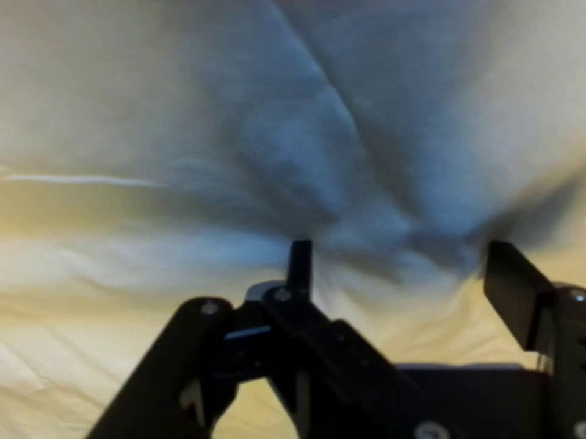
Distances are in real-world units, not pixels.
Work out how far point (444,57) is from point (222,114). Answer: 0.065 m
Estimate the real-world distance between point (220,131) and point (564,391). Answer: 0.108 m
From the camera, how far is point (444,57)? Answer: 0.124 m
